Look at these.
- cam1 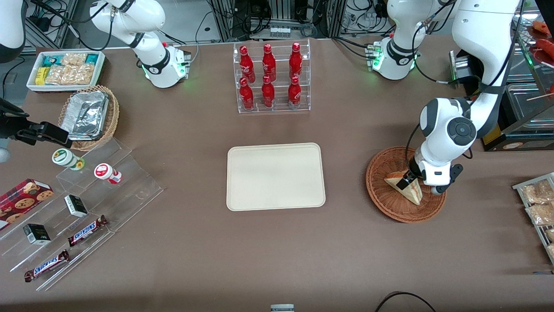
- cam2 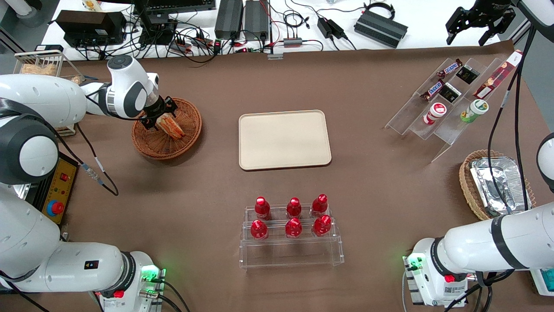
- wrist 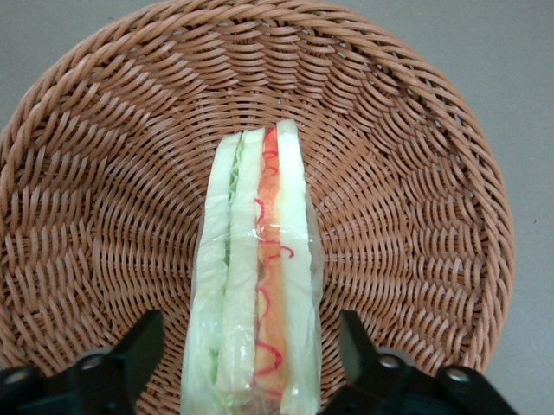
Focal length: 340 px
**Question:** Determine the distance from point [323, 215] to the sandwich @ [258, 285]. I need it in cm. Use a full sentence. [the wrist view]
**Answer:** The distance separating point [323, 215] and the sandwich @ [258, 285] is roughly 10 centimeters.

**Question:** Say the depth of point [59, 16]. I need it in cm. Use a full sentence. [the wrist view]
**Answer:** Point [59, 16] sits 22 centimeters from the camera.

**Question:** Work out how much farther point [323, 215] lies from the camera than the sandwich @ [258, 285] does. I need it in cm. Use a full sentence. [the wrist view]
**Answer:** With the sandwich @ [258, 285] set to zero depth, point [323, 215] sits at 9 centimeters.

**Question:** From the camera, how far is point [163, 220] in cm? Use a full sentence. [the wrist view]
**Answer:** Measured from the camera, point [163, 220] is 22 centimeters away.

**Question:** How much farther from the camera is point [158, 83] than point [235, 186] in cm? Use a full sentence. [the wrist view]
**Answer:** The distance from the camera to point [158, 83] exceeds that to point [235, 186] by 3 centimeters.

